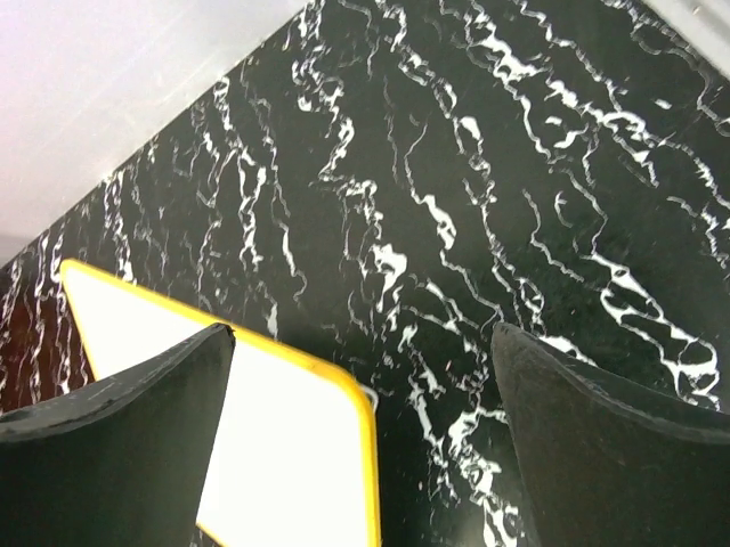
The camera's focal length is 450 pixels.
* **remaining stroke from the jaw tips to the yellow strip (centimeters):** 1.0
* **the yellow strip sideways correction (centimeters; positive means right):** -1.4
